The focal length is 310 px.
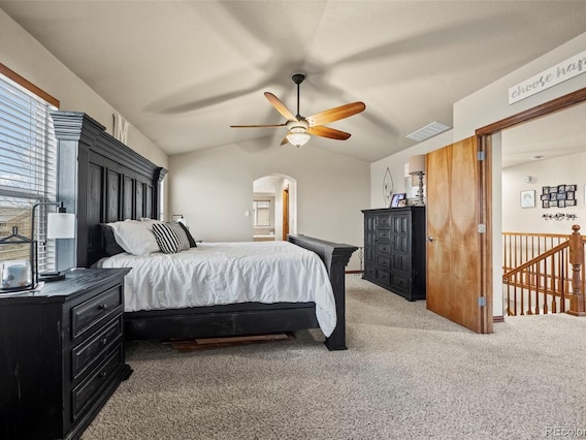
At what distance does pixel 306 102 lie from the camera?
414cm

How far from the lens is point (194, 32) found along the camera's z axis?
2.25 m

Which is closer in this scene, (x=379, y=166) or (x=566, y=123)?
(x=566, y=123)

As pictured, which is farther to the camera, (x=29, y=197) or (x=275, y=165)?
(x=275, y=165)

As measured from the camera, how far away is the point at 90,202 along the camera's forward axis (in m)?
2.43

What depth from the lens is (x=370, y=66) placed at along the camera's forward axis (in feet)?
9.94

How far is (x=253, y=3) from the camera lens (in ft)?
6.90

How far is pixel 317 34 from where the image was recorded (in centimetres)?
256

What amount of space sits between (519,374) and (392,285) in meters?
2.59

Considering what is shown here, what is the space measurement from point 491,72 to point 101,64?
339 cm

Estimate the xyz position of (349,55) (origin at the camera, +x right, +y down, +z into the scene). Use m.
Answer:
(0.52, -1.53, 2.87)

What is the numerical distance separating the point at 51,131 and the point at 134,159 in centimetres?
129

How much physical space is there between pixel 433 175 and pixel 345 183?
9.65 feet

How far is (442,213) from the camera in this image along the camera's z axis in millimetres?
3605

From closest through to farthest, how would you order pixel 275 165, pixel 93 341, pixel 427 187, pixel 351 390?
pixel 93 341 < pixel 351 390 < pixel 427 187 < pixel 275 165

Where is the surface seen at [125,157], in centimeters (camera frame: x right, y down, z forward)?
(-177, -66, 316)

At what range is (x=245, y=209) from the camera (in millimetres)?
6030

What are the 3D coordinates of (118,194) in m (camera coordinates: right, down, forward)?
(-1.80, -0.26, 3.09)

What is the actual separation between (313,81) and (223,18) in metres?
1.48

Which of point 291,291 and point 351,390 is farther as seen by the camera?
point 291,291

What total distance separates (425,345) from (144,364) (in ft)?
7.66

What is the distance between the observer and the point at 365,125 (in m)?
4.72

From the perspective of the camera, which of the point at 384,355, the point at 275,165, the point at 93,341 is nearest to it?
the point at 93,341
